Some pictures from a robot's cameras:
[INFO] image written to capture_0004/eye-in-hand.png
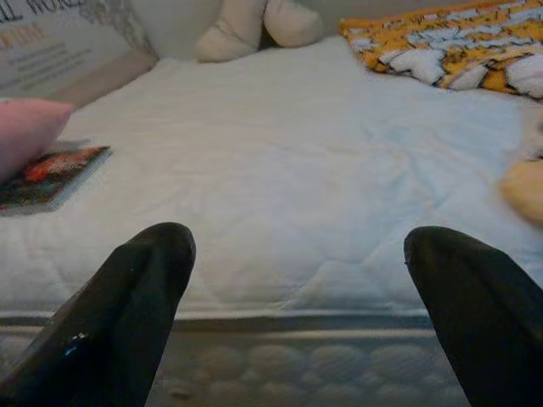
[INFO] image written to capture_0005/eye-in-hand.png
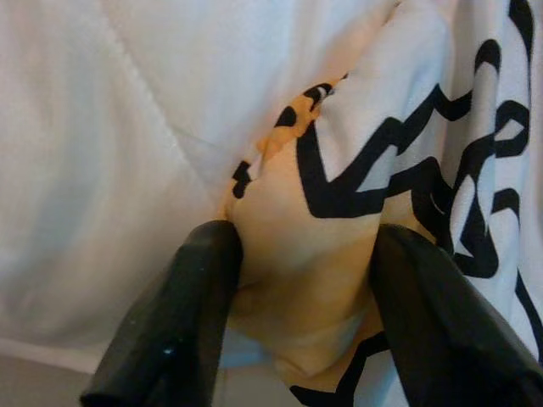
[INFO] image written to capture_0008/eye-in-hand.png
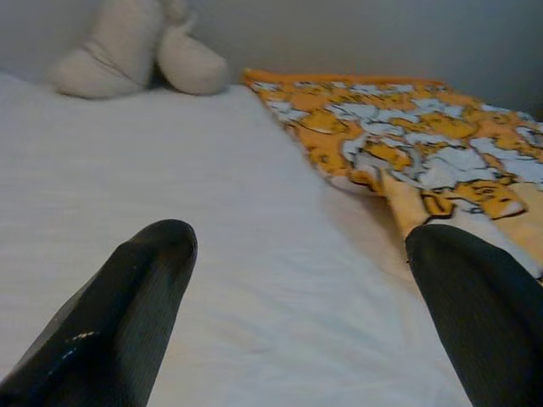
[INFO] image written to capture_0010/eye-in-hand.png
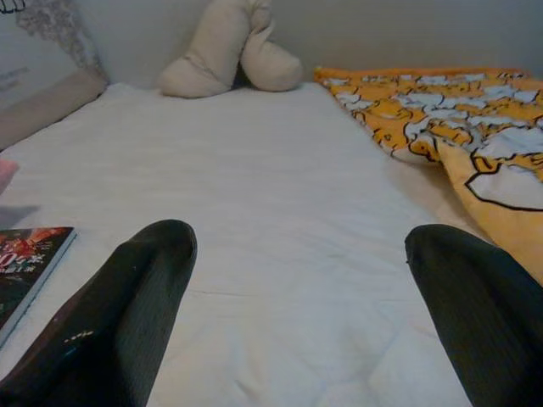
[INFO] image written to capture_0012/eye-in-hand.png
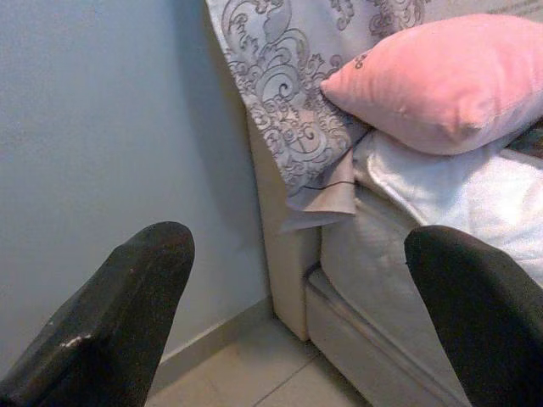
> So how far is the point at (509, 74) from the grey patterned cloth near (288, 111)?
11.0 inches
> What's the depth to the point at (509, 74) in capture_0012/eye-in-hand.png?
16.5 inches
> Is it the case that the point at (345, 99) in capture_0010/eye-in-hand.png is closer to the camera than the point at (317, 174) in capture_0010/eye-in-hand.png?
no
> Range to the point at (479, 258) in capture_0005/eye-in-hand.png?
3.9 inches
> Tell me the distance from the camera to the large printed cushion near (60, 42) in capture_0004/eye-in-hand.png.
40.3 inches
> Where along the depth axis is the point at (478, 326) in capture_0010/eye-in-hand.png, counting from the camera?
2.8 inches
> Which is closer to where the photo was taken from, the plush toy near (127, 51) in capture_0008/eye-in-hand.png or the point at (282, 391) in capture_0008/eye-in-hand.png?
the point at (282, 391) in capture_0008/eye-in-hand.png
